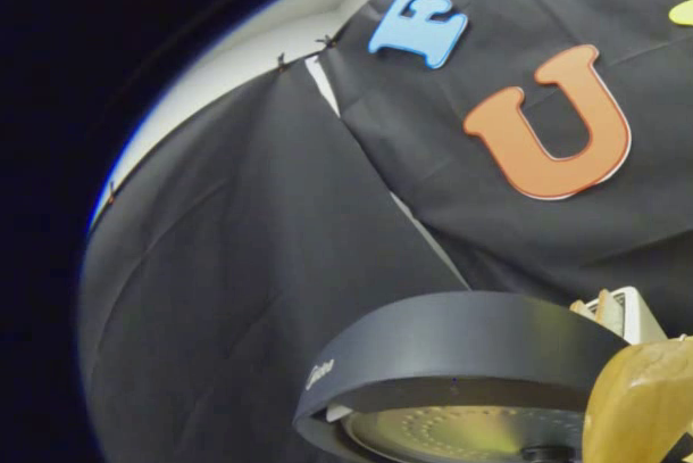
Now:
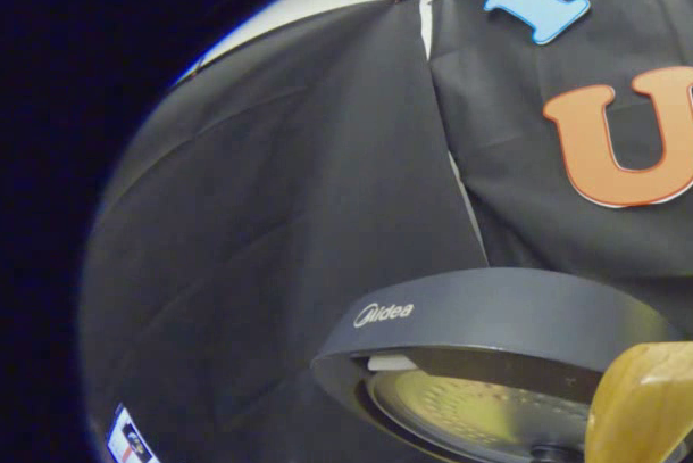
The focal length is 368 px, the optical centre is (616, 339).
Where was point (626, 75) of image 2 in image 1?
[527, 71]
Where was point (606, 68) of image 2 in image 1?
[505, 71]
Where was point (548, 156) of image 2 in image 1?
[484, 169]
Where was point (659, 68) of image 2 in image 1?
[555, 55]
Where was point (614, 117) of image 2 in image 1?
[531, 114]
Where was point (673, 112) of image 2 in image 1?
[583, 91]
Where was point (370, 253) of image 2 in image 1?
[356, 308]
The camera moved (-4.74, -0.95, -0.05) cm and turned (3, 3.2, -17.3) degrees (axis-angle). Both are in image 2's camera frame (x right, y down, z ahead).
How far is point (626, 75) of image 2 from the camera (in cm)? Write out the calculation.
In image 1: (527, 71)
Lens distortion: too large to triangulate
Depth ~ 55.5 cm
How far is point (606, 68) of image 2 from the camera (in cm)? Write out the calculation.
In image 1: (505, 71)
Lens distortion: too large to triangulate
Depth ~ 55.9 cm
